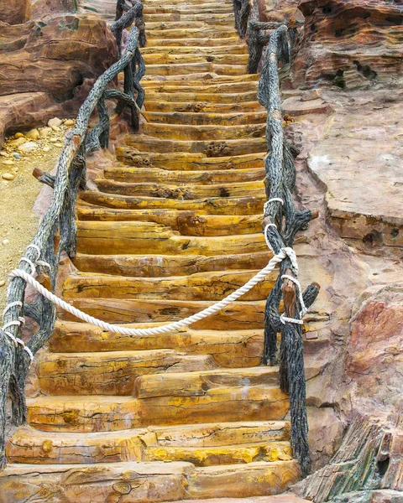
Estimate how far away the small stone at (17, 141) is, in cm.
620.9
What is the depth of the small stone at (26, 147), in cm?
609.8
